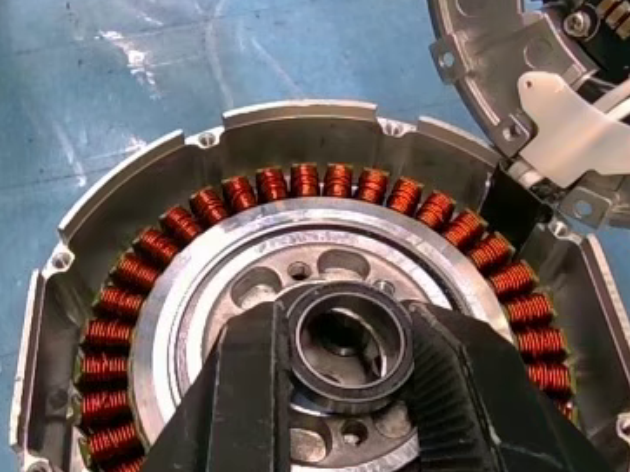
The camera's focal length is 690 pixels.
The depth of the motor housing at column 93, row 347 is 10.3 centimeters.
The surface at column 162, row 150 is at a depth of 11.6 centimeters.
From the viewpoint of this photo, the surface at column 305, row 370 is 9.4 centimeters away.
